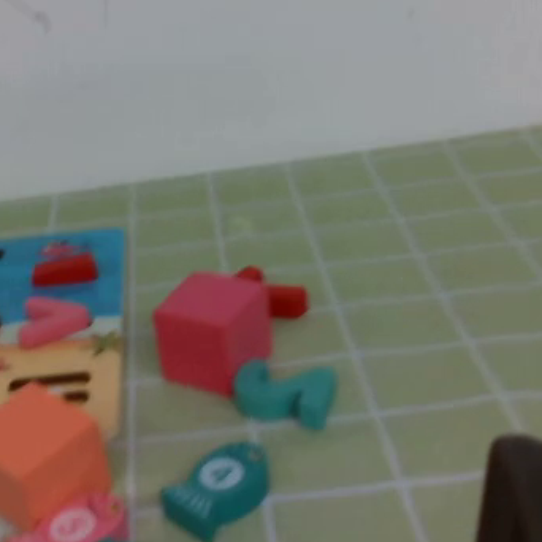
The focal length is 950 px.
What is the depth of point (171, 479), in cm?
36.7
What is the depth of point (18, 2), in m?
0.572
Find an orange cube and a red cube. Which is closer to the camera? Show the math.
Orange cube: at (30, 457), depth ≈ 32.8 cm
Red cube: at (211, 327), depth ≈ 38.9 cm
Depths: 32.8 < 38.9
Closer: orange cube
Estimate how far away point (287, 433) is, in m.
0.381
